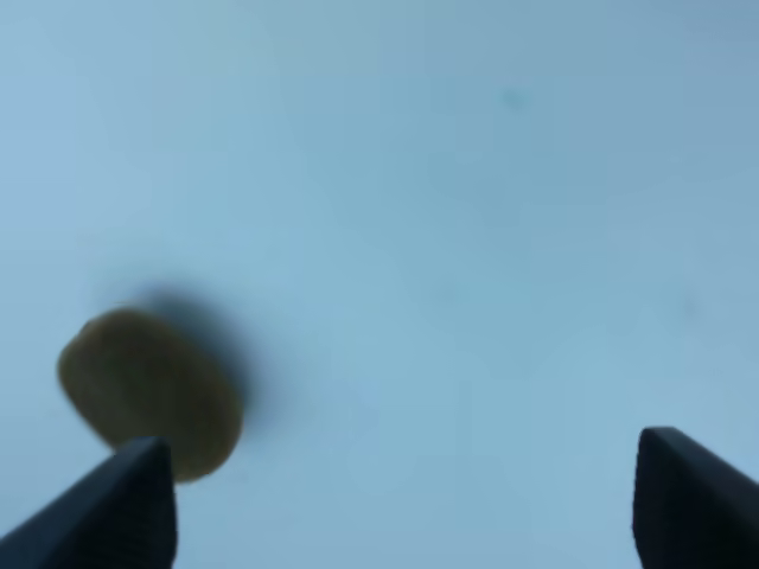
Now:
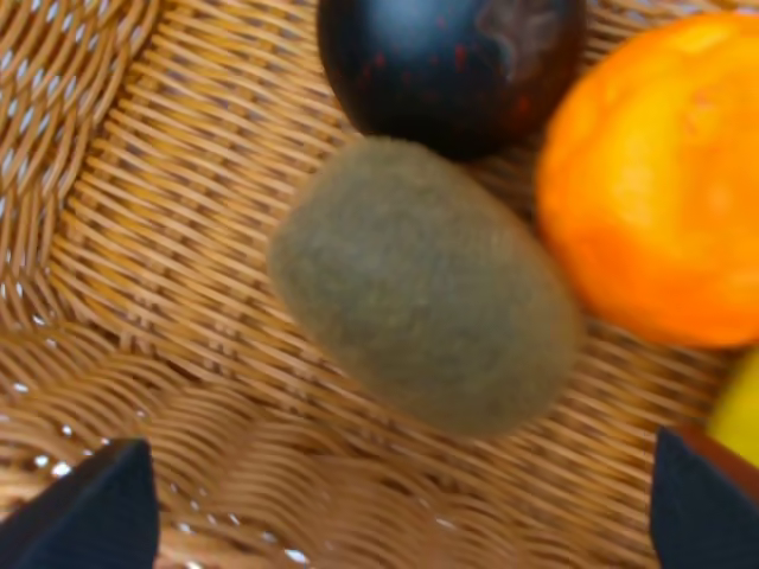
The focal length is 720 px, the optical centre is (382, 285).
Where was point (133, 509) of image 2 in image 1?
on the gripper
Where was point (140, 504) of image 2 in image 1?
on the gripper
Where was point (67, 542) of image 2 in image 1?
on the gripper
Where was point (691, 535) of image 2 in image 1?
on the gripper
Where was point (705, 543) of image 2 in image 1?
on the gripper
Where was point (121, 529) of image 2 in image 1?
on the gripper
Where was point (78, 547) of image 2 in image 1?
on the gripper
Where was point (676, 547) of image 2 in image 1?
on the gripper
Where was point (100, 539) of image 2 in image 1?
on the gripper
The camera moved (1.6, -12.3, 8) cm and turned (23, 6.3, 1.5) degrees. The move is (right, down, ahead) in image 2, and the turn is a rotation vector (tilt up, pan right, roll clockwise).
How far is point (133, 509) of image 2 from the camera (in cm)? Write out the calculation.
Same point in image 1: it moves with the camera, so can't triangulate
Depth ≈ 9.4 cm
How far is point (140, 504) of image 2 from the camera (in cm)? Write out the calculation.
Same point in image 1: it moves with the camera, so can't triangulate
Depth ≈ 9.6 cm
